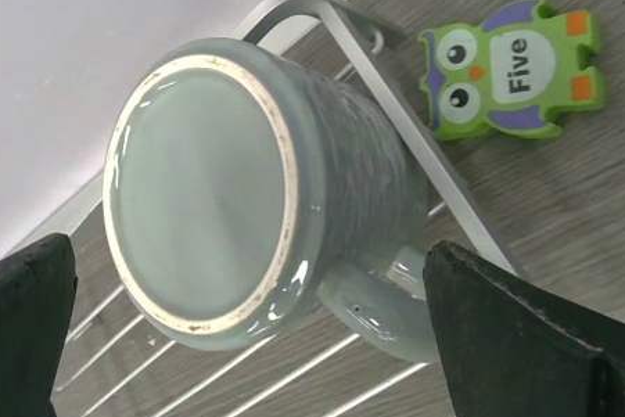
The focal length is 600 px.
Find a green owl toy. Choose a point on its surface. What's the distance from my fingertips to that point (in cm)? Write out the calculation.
Where the fingertips would meet: at (247, 252), depth ≈ 14.9 cm
Green owl toy: at (514, 75), depth ≈ 23.9 cm
Forward = object depth - fingertip depth = 23.9 - 14.9 = 9.0 cm
Right of the fingertips ≈ 10.5 cm
Down from the fingertips ≈ -6.0 cm
Distance = √(forward² + right² + down²) = √(9.0² + 10.5² + (-6.0)²) = 15.1 cm
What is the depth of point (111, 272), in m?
0.428
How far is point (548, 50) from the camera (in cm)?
23.1
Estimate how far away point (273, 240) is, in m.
0.176
